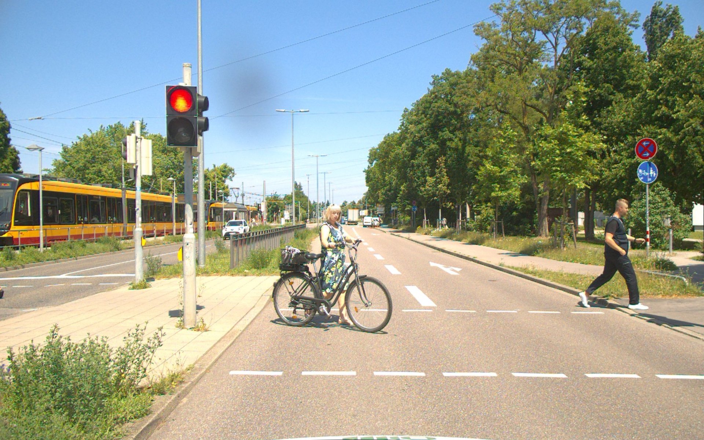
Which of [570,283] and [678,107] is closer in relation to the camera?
[570,283]

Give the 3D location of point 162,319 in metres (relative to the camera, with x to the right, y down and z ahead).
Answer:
(-2.76, 1.38, 8.35)

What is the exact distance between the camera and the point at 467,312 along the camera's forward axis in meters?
9.74

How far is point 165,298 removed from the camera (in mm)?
10535

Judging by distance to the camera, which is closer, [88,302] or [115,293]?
[88,302]

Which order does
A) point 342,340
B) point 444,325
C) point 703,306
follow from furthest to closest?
point 703,306 > point 444,325 > point 342,340

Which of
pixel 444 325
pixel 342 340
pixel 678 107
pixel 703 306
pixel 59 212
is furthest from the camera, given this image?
pixel 59 212

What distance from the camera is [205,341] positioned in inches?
275

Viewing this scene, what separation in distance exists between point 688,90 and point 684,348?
25156 mm

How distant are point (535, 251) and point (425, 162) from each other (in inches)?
1454

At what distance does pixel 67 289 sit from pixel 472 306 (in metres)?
9.20

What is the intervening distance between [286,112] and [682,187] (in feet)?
82.6

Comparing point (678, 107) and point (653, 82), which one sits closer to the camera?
point (678, 107)

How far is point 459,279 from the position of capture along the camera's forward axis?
14757mm

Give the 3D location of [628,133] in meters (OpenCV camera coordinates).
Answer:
(15.81, -4.63, 34.61)

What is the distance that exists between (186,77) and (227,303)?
152 inches

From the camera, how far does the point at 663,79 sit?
2961 cm

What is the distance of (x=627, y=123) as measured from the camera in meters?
35.1

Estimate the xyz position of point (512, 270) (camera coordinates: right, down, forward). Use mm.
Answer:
(4377, 1448, 16783)

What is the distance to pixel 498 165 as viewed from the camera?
3138 centimetres

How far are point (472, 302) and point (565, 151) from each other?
12.6 metres

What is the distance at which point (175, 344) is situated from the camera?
6821 mm

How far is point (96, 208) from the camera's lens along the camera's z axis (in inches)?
1397
